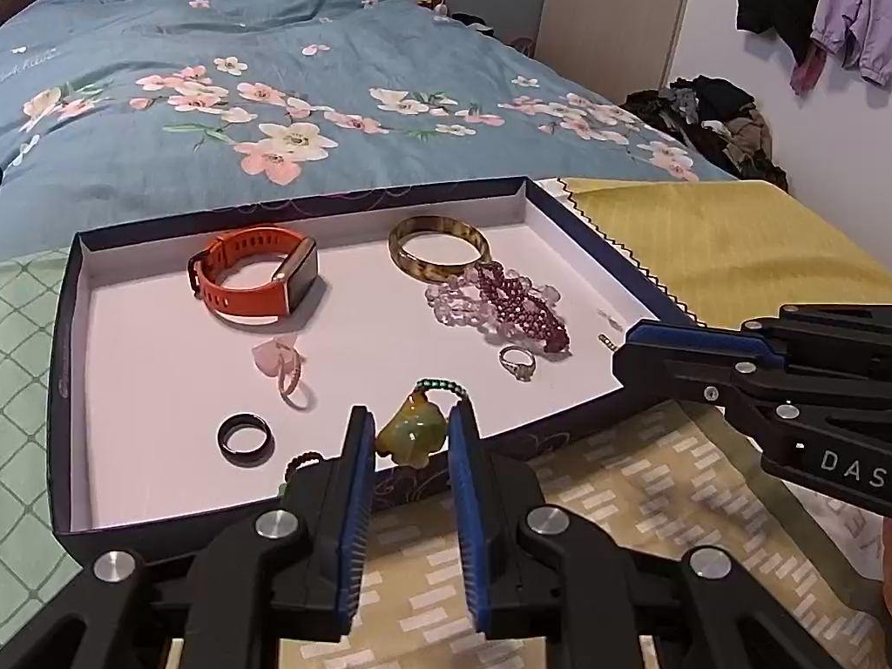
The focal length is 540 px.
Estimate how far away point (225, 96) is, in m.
0.695
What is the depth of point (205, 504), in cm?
17.9
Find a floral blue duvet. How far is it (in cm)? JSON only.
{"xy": [250, 77], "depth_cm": 80.8}
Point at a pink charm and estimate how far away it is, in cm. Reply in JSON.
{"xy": [279, 361], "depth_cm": 23.6}
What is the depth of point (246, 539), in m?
0.074
